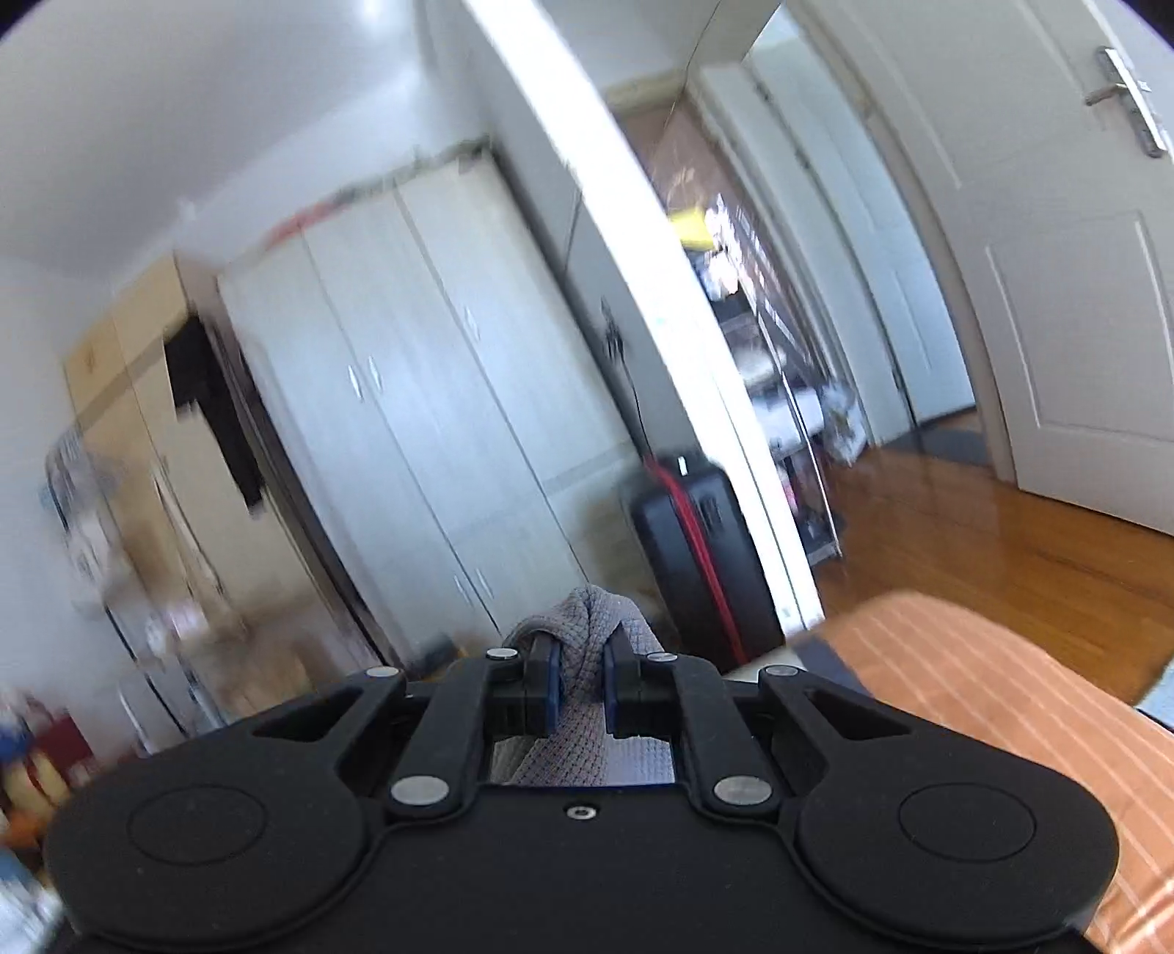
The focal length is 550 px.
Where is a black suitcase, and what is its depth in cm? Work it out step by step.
Pixel: (687, 518)
Edge pixels: (656, 580), (751, 541)
Size in pixels = √((751 - 656)² + (580 - 541)²) = 103 px
Actual size ≈ 20.9 cm
Distance from the camera = focal length · actual size / size in pixels = 550 · 20.9 / 103 = 111.6 cm
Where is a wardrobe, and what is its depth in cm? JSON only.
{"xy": [446, 419], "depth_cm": 168.9}
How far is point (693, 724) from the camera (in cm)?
7.3
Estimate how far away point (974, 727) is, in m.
0.297
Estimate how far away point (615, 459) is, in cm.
182.3
